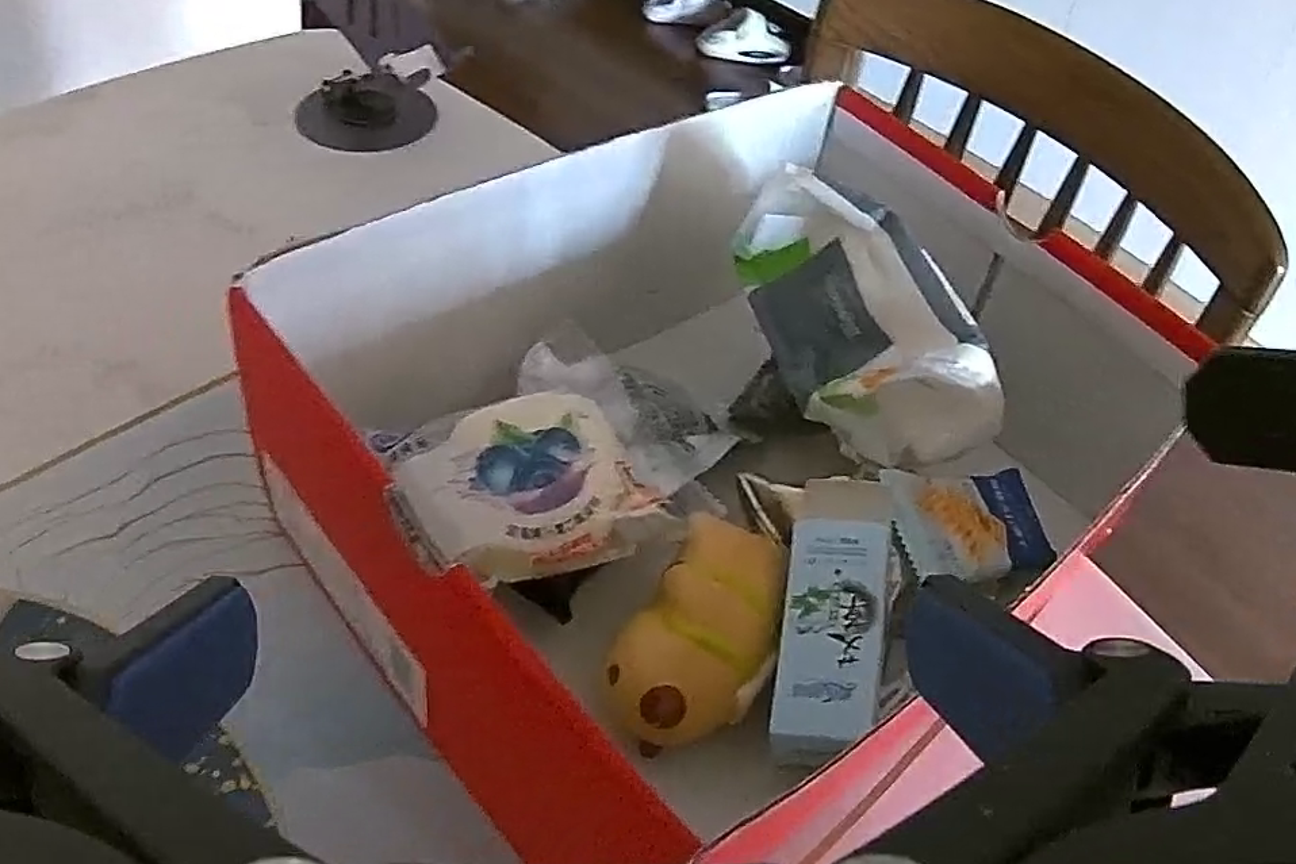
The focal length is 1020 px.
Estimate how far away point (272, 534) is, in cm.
35.3
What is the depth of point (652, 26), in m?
2.490
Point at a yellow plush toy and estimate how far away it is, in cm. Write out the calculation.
Position in the image: (694, 655)
Opposite edges: (646, 608), (764, 680)
Span in the image = sqrt((764 - 646)^2 + (680 - 608)^2) = 138 px
Real span: about 4.2 cm
Distance = focal length * real span / span in the image = 1020 * 4.2 / 138 = 31.0 cm
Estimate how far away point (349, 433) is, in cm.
24.9
